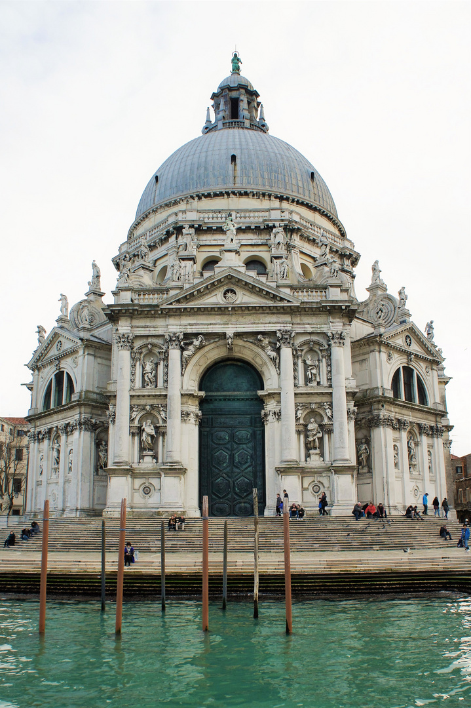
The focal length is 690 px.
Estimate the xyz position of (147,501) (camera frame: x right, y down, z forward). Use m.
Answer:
(-3.63, 6.07, 28.36)

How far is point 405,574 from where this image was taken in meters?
18.8

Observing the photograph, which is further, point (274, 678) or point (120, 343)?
point (120, 343)

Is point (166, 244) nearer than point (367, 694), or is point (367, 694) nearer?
point (367, 694)

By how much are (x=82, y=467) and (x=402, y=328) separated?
18.1m

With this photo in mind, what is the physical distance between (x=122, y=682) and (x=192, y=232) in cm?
2623

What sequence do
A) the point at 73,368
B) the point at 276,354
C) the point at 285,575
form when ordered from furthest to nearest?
the point at 73,368
the point at 276,354
the point at 285,575

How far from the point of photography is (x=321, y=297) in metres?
30.4

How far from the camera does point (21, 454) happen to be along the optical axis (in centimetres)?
5900

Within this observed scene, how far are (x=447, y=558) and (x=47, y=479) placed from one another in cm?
2304

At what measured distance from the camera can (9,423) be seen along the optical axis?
59062 millimetres

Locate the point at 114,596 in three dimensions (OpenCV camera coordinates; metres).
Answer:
(-3.22, 6.44, 18.36)

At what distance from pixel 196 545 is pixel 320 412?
365 inches

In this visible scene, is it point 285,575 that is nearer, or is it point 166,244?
point 285,575

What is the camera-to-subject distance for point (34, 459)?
38219mm

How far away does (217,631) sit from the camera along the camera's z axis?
1430 centimetres

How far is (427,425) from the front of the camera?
122 feet

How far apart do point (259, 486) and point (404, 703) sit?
1923cm

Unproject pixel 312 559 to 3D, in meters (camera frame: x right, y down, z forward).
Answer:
(2.22, 5.89, 19.80)

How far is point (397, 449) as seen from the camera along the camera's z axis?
115 ft

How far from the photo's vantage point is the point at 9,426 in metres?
58.8

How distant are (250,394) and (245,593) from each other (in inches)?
510

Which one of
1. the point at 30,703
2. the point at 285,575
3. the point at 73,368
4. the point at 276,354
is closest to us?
the point at 30,703
